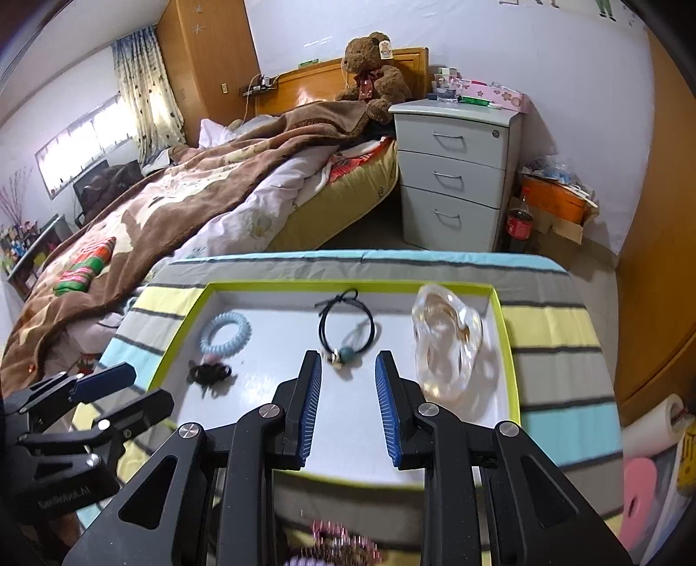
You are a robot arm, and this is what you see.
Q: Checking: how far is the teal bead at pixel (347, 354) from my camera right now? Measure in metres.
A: around 0.20 m
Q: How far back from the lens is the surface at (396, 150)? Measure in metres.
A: around 0.84 m
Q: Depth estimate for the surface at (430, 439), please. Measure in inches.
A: around 3 in
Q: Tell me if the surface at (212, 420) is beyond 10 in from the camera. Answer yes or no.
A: no
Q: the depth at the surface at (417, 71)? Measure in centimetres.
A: around 85 cm
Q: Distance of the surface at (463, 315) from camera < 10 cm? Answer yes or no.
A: no
